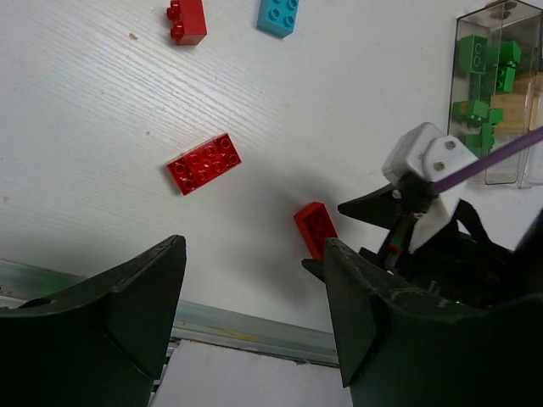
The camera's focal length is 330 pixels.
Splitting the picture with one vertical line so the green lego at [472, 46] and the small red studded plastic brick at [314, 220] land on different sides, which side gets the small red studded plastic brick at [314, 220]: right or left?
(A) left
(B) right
A
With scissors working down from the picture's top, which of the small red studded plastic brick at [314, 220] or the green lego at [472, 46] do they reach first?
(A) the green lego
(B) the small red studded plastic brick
A
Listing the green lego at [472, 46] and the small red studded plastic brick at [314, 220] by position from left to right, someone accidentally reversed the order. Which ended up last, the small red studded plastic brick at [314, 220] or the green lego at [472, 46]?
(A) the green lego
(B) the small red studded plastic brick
B
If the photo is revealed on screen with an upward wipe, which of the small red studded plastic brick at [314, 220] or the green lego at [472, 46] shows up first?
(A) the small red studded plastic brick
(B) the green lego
A
